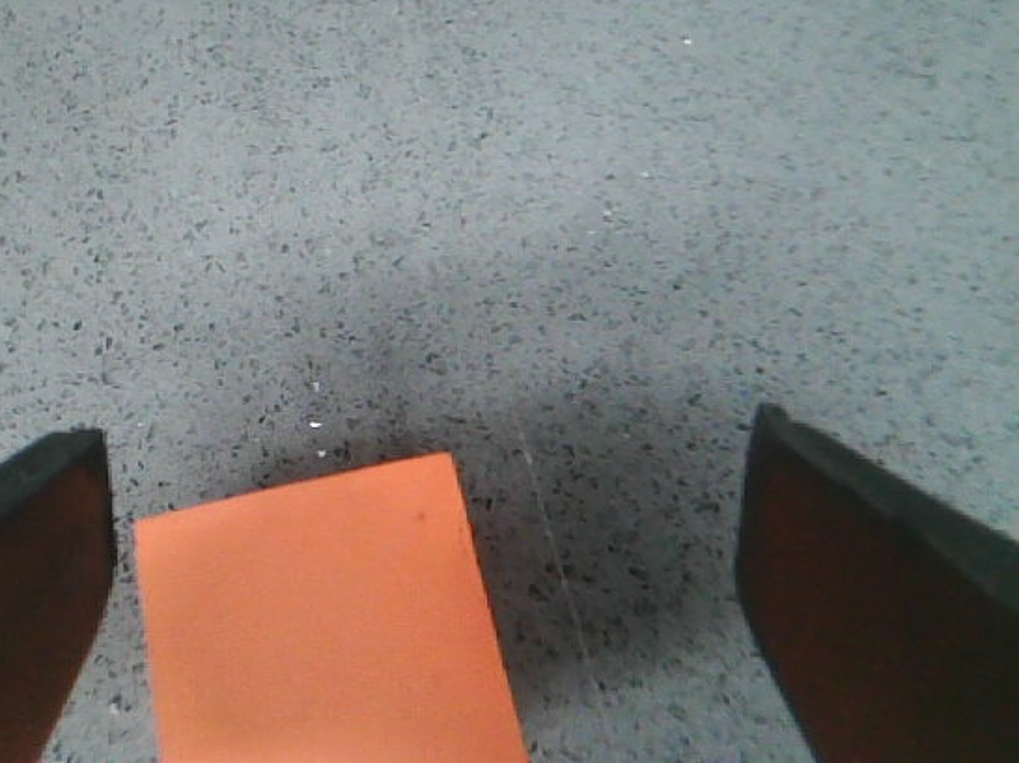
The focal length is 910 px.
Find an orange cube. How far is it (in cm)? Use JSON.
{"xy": [325, 616], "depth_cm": 16.5}
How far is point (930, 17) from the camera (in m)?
0.307
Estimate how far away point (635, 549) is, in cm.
23.2
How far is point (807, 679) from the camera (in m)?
0.088
